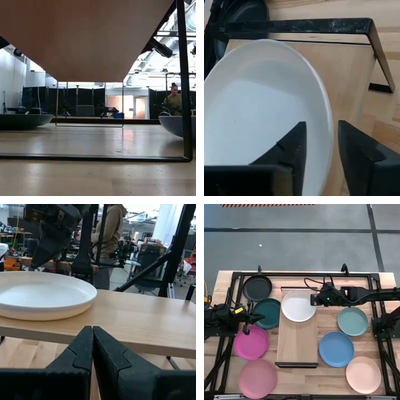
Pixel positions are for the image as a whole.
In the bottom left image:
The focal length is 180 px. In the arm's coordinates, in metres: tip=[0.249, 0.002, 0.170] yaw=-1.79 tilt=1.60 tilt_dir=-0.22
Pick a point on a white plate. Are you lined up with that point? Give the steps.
White plate: pixel (33, 293)
Where the gripper would land if lowered straight down: (85, 394)
Gap right in the picture ≈ -0.082 m
Gap up in the picture ≈ 0.194 m
Picture right, in the arm's axes = (cos(yaw), sin(yaw)) = (cos(-1.79), sin(-1.79)) = (-0.217, -0.976)
Picture up, in the arm's axes = (-sin(yaw), cos(yaw)) = (0.976, -0.217)
Move = gap right × picture right + gap up × picture up = -0.082 × (-0.217, -0.976) + 0.194 × (0.976, -0.217) = (0.207, 0.038) m
New position = tip + move = (0.249, 0.002) + (0.207, 0.038) = (0.456, 0.040) m
Distance to move = √(0.207² + 0.038²) = 0.210 m
Lined up (within 0.02 m)? 0.210 ≥ 0.02, so no
